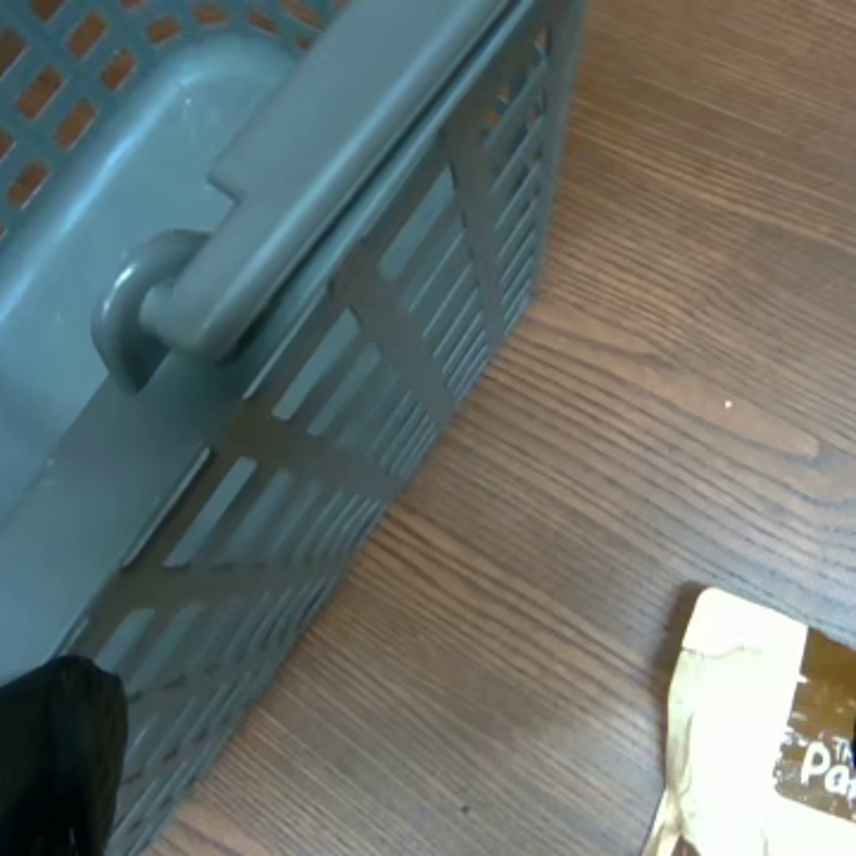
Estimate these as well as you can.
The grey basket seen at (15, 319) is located 0.38 m from the end effector's fingertips.
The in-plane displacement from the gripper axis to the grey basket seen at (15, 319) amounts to 0.23 m left and 0.05 m down.
